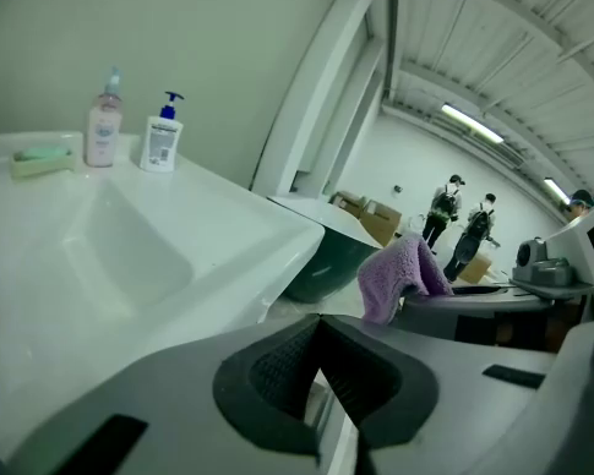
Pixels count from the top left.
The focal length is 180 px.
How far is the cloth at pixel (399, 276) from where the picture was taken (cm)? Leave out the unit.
8.3
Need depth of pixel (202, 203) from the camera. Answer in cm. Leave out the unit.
28.5
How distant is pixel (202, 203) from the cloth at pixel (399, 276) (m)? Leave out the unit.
0.298
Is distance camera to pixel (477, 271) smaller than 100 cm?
No
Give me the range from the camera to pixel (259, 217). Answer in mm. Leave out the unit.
308
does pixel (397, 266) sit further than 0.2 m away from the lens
No
